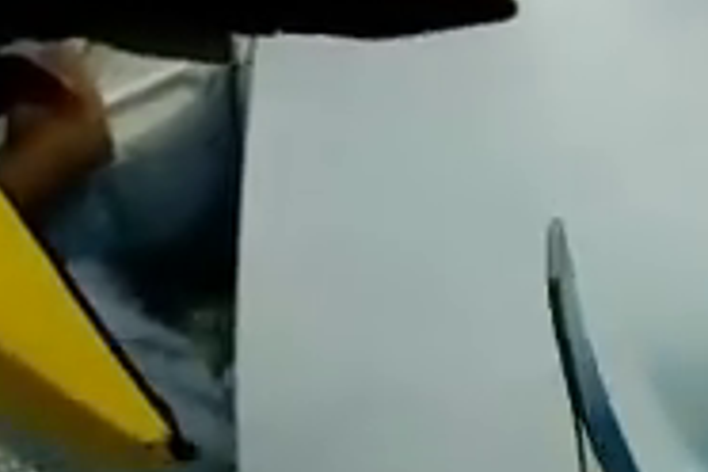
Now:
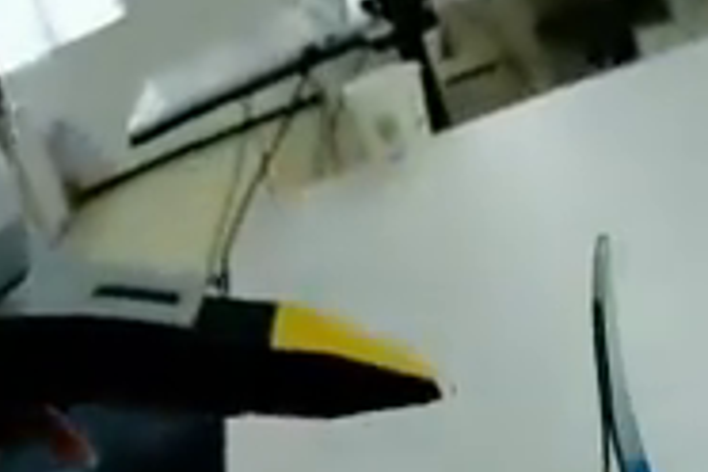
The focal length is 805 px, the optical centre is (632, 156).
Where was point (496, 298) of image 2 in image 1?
[546, 38]
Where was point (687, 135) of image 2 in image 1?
out of view
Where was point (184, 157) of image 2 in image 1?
out of view
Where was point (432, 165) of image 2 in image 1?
out of view
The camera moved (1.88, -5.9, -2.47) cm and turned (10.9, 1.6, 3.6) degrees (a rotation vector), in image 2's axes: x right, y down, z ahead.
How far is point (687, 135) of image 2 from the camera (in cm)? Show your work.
Match in image 1: out of view, so can't triangulate
Depth: about 60.6 cm
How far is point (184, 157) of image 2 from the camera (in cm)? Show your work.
Match in image 1: out of view, so can't triangulate
Depth: about 375.8 cm
